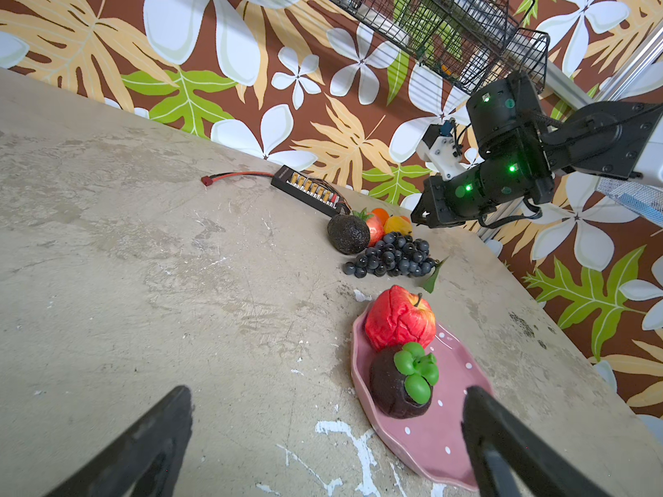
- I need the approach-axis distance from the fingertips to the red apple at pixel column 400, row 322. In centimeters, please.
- 16.3 centimeters.
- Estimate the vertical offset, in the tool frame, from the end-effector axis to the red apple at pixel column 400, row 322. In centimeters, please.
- 10.9 centimeters down.
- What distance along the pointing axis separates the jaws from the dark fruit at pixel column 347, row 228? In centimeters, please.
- 32.7 centimeters.
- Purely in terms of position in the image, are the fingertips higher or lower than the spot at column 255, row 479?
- Higher.
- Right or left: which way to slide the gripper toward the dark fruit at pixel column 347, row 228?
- Right.
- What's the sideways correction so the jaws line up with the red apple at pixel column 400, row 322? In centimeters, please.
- 7.5 centimeters to the right.
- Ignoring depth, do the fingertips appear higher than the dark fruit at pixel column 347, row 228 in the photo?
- No.
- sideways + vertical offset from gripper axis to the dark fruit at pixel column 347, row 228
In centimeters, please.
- 3.1 centimeters to the right, 8.2 centimeters down.
